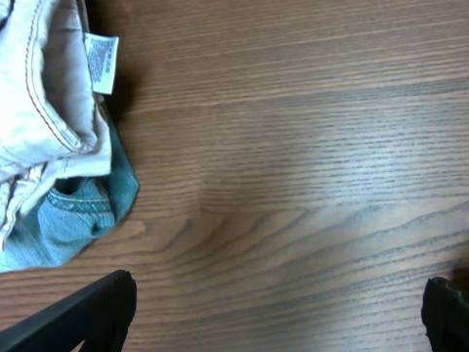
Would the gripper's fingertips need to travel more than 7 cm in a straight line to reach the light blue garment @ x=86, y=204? Yes
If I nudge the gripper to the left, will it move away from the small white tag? No
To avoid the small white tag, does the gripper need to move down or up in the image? down
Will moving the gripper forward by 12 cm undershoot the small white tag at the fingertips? Yes
